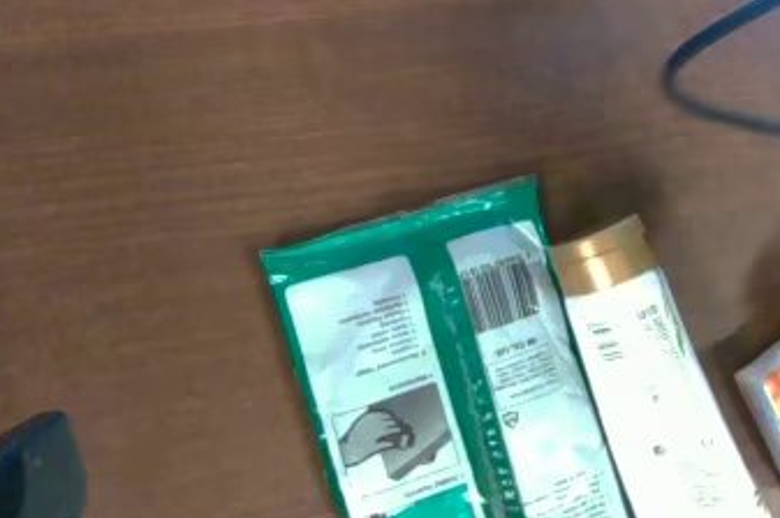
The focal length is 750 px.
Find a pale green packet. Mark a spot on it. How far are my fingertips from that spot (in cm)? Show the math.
Where the fingertips would meet: pixel (452, 450), depth ≈ 9.5 cm
Pale green packet: pixel (417, 297), depth ≈ 36.4 cm
Forward = object depth − fingertip depth = 36.4 − 9.5 = 26.9 cm
Right of the fingertips ≈ -2.0 cm
Down from the fingertips ≈ 2.1 cm
Total distance = √(forward² + right² + down²) = √(26.9² + (-2.0)² + 2.1²) = 27.1 cm
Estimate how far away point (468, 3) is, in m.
0.409
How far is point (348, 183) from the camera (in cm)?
38.0
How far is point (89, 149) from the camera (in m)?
0.357
